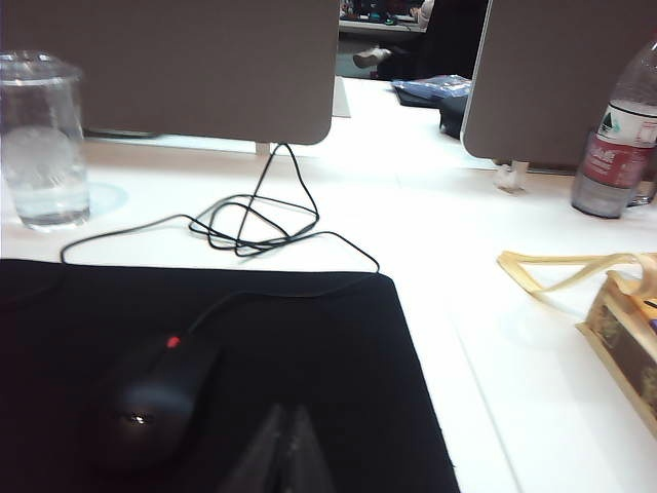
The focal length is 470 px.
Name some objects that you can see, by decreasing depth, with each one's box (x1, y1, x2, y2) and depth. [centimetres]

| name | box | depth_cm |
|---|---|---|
| black mouse pad | [393, 87, 439, 109] | 112.5 |
| clear plastic bag | [391, 75, 471, 101] | 108.1 |
| plastic bottle | [572, 33, 657, 218] | 55.9 |
| clear plastic cup | [0, 51, 89, 231] | 43.2 |
| brown box | [578, 271, 657, 439] | 34.3 |
| black mouse pad | [0, 266, 458, 493] | 33.3 |
| black computer mouse | [80, 334, 219, 472] | 24.7 |

